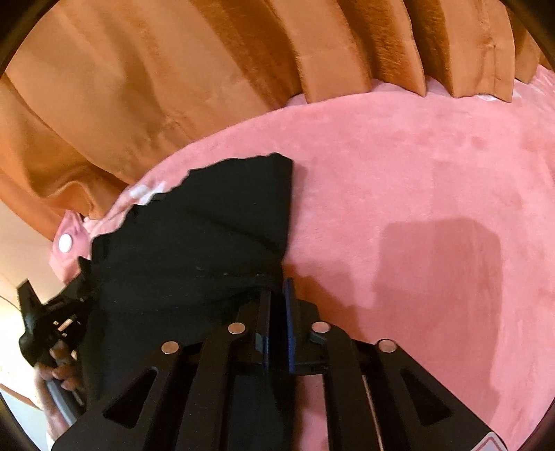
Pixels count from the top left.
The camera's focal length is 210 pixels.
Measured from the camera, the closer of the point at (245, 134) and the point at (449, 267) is the point at (449, 267).
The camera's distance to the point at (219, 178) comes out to 20.4cm.
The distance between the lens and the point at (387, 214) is 12.6cm.
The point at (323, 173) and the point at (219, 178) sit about 10.2cm from each other.
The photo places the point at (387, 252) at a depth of 11.5cm.
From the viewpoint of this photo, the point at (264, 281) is 12.5cm away.
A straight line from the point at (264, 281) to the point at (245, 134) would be 19.7cm long.
